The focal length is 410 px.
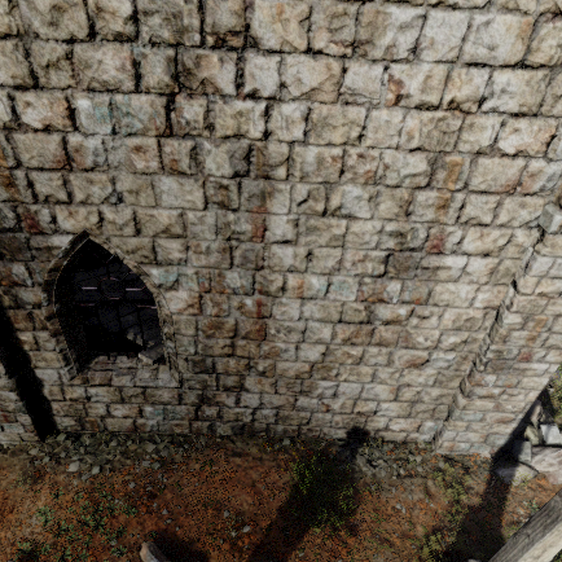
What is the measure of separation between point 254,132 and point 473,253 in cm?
352

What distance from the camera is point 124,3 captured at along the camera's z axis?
14.1 feet

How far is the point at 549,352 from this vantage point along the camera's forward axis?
6828 mm

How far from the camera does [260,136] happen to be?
16.8 feet

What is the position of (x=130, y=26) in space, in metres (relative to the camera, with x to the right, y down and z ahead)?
(-1.58, -2.63, 4.42)

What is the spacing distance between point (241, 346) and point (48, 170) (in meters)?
3.91

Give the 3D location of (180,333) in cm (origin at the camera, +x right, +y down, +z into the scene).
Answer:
(-173, 92, 702)

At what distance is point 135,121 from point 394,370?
5754mm

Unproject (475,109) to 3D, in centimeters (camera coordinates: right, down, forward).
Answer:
(223, -195, 497)

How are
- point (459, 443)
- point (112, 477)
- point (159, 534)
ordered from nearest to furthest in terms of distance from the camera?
1. point (159, 534)
2. point (112, 477)
3. point (459, 443)

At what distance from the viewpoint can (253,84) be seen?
15.7 ft

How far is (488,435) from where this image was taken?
8128 mm

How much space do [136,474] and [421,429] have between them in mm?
5805

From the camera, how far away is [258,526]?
715 cm

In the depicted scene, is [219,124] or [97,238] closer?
[219,124]

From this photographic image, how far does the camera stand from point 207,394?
7932 mm

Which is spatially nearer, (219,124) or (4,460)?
(219,124)

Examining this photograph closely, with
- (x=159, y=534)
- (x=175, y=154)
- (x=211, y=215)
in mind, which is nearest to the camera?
(x=175, y=154)

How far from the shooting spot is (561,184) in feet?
18.0

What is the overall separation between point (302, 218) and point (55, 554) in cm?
689

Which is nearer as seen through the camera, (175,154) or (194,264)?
(175,154)

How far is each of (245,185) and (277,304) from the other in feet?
6.69

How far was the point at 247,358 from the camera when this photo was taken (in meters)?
7.34
